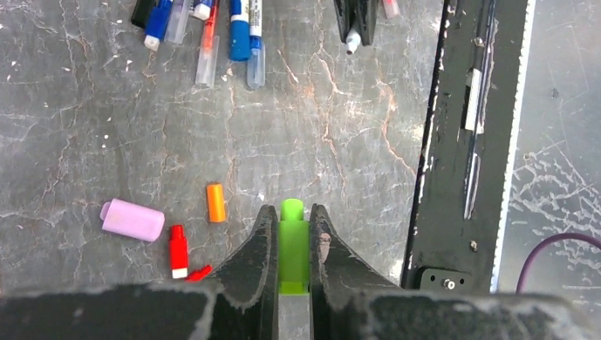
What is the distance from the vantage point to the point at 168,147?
0.989 ft

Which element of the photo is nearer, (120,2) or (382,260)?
(120,2)

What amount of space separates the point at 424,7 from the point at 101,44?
0.312 m

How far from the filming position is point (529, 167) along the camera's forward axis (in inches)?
17.60

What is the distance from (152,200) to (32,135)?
94mm

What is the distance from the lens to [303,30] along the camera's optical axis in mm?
344

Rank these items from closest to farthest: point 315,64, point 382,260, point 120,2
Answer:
point 120,2 → point 315,64 → point 382,260

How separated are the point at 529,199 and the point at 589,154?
12.4cm

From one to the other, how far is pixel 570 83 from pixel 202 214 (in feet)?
1.571

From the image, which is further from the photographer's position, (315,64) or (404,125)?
(404,125)

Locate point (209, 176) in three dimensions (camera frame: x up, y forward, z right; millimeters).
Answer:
(-5, 314, -75)

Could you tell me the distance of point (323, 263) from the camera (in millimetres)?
89

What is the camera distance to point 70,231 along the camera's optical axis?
0.907 ft

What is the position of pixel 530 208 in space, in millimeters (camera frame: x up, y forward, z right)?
(-46, 448, 276)

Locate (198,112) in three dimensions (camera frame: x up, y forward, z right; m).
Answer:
(0.047, 0.310, -0.084)

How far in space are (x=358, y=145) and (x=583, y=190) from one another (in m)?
0.337

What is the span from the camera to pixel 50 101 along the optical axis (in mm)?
271

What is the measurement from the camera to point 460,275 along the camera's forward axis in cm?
40.0

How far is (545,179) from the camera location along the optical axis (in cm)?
45.7

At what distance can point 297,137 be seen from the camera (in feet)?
1.121

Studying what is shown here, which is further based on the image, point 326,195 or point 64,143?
point 326,195

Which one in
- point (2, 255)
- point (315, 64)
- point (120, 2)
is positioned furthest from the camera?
point (315, 64)

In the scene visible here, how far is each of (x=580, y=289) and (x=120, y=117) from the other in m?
0.571
